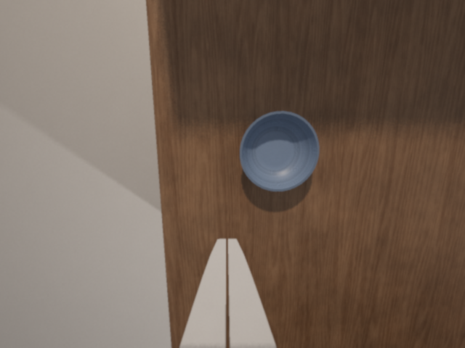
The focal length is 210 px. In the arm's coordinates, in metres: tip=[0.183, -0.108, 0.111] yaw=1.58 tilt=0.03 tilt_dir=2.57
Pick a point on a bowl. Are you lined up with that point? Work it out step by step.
Bowl: at (279, 151)
Where the gripper would land: (224, 175)
Offset right in the image: about 0.076 m
Offset up in the image: about 0.034 m
Image right, in the arm's axes = (cos(yaw), sin(yaw)) = (cos(1.58), sin(1.58)) = (-0.009, 1.000)
Image up, in the arm's axes = (-sin(yaw), cos(yaw)) = (-1.000, -0.009)
Move = offset right * image right + offset up * image up = 0.076 * (-0.009, 1.000) + 0.034 * (-1.000, -0.009) = (-0.035, 0.076) m
Goal = tip + move = (0.183, -0.108) + (-0.035, 0.076) = (0.148, -0.032) m
Distance to move = sqrt((-0.035)^2 + 0.076^2) = 0.084 m
Lined up (within 0.02 m)? 0.084 >= 0.02, so no
